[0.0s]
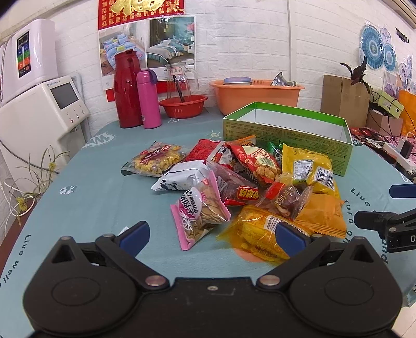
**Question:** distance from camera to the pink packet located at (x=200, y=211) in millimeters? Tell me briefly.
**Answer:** Estimated at 220 millimetres.

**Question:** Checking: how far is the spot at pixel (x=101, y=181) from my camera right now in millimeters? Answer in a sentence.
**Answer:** It's about 351 millimetres away.

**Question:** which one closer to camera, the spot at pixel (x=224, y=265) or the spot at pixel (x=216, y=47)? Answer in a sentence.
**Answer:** That's the spot at pixel (x=224, y=265).

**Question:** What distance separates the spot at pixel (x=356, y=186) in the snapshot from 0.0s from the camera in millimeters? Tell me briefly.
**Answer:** Roughly 287 millimetres from the viewpoint.

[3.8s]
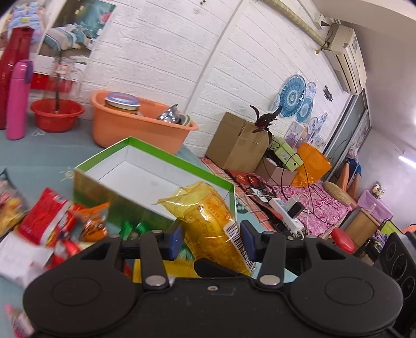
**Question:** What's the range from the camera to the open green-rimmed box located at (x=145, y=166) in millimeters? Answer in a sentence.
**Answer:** The open green-rimmed box located at (x=145, y=166) sits about 452 millimetres away.

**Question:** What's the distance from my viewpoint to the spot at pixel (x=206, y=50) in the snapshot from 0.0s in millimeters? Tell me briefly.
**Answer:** About 670 millimetres.

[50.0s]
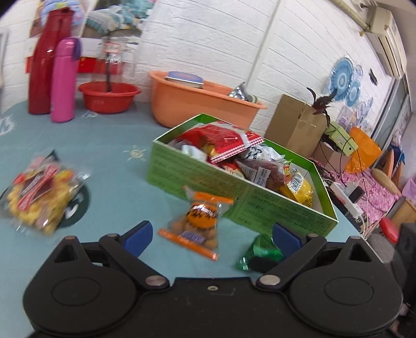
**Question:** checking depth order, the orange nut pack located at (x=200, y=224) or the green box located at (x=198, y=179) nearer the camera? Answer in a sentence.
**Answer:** The orange nut pack is closest.

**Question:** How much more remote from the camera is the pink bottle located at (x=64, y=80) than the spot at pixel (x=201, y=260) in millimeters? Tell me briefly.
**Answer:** About 84 millimetres further away.

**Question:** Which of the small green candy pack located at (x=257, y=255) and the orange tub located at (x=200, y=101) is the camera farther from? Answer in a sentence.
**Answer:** The orange tub is further.

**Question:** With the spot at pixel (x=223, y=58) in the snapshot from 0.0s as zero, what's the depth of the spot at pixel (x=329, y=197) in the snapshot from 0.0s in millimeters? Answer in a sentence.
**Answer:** Depth difference is -476 millimetres.

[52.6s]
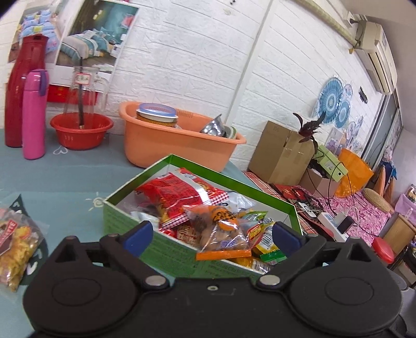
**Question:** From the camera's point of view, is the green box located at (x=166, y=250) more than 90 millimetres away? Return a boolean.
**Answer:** true

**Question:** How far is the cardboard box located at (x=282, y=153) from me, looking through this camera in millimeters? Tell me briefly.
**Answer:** About 756 millimetres.

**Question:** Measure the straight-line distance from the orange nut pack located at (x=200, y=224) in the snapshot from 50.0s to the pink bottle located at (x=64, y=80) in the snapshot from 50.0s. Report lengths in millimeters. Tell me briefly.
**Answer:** ~407 millimetres

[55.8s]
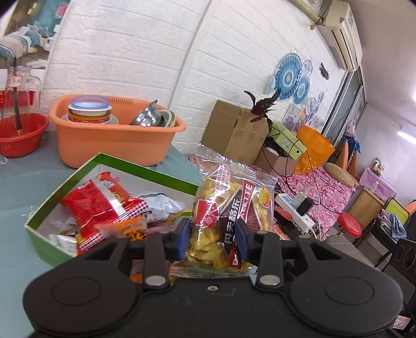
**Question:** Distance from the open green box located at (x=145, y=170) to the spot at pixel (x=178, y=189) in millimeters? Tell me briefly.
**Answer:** Estimated: 69 millimetres.

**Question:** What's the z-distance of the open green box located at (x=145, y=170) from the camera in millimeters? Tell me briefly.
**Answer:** Approximately 325 millimetres.

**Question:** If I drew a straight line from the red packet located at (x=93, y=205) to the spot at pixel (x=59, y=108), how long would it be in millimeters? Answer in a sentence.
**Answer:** My estimate is 329 millimetres.

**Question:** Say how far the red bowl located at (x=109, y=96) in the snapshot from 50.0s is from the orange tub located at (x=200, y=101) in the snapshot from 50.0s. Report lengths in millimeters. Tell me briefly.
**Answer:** roughly 223 millimetres

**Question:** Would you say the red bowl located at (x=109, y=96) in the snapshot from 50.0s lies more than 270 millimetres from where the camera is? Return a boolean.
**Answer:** true

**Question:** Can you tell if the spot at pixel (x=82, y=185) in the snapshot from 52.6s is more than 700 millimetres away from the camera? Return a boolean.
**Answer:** false

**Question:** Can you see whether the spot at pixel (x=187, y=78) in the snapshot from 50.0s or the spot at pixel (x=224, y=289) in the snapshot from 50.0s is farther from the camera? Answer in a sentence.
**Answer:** The spot at pixel (x=187, y=78) in the snapshot from 50.0s is further.

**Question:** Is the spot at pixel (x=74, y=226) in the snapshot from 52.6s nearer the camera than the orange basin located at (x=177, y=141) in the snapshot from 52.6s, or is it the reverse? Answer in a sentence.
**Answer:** The spot at pixel (x=74, y=226) in the snapshot from 52.6s is the nearer one.

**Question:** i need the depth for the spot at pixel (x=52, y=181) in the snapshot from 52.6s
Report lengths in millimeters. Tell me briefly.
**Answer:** Roughly 272 millimetres from the viewpoint.

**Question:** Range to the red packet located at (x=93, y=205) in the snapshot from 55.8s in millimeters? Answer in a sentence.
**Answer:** I'd estimate 185 millimetres.

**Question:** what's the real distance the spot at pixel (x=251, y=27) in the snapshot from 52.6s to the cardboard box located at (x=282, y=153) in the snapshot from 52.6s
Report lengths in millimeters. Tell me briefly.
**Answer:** Straight line: 524 millimetres.

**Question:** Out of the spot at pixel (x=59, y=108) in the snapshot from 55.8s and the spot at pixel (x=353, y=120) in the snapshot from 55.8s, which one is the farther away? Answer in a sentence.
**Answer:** That's the spot at pixel (x=353, y=120) in the snapshot from 55.8s.

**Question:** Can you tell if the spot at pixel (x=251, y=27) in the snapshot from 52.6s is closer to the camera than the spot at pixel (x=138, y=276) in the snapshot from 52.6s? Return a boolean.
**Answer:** false

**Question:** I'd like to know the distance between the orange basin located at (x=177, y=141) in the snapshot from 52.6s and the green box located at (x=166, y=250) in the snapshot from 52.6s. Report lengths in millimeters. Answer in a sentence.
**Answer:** The distance is about 256 millimetres.

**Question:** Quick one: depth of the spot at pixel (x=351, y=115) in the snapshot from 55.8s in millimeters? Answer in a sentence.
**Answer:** It's about 2221 millimetres away.

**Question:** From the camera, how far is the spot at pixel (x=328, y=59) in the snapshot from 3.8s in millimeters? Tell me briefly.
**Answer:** 1046 millimetres or so.

